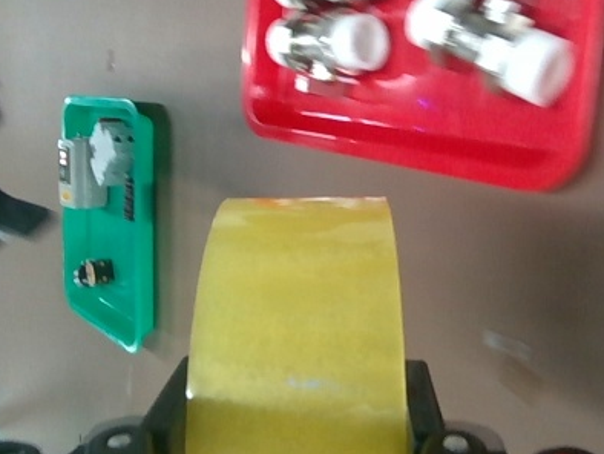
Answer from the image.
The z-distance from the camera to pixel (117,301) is 0.873 m.
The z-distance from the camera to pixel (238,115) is 0.618 m.
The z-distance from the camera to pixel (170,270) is 0.765 m.
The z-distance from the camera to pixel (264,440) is 0.141 m.
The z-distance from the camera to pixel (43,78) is 1.055 m.
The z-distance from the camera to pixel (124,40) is 0.800 m.
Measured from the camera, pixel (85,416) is 1.055 m away.
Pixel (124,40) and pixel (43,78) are 0.333 m apart.
